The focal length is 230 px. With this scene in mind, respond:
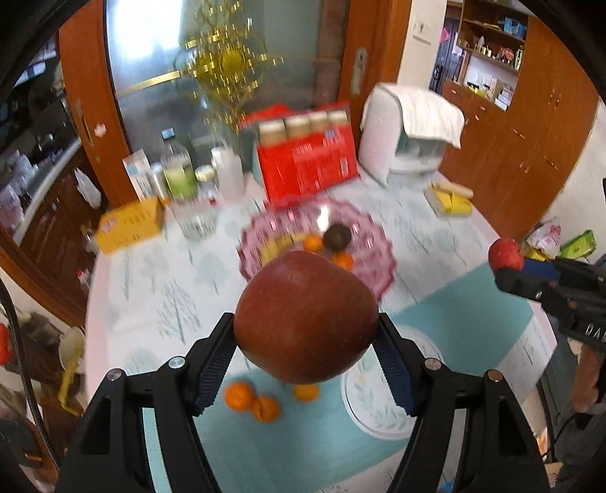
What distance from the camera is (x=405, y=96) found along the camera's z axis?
1.373 feet

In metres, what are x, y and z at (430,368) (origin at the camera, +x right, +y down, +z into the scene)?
(0.047, 0.041, 0.069)

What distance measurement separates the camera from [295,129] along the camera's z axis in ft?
1.517

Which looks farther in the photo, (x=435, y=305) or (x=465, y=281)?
(x=465, y=281)

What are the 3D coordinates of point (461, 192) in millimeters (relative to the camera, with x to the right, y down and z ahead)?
(472, -189, 550)

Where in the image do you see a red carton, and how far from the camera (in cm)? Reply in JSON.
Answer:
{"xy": [309, 165], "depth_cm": 50.7}

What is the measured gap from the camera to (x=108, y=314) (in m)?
0.351

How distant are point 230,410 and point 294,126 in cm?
55.9

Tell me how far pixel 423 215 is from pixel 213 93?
25.45 inches

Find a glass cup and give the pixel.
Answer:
(195, 220)

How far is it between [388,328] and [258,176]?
57.6 centimetres

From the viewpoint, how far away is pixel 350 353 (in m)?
0.091

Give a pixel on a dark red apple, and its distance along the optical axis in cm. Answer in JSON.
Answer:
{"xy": [305, 317], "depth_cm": 8.5}

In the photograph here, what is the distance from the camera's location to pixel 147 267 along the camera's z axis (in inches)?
16.82

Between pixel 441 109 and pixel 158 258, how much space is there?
0.814 m

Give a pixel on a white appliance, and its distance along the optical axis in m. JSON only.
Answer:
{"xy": [407, 133], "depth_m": 0.445}

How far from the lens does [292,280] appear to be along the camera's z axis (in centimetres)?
9.3

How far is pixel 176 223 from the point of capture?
1.662 ft

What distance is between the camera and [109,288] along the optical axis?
385 millimetres

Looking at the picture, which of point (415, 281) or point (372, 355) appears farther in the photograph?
point (415, 281)
